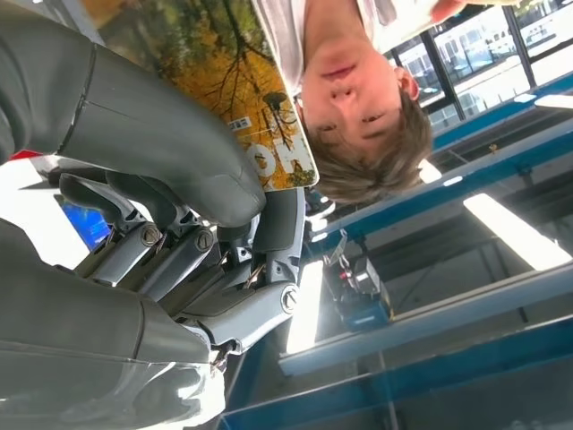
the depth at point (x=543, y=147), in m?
3.688 m
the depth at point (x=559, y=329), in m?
2.002 m
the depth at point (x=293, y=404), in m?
2.324 m
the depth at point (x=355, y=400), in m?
2.266 m
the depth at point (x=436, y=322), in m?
2.282 m
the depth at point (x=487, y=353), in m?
2.098 m
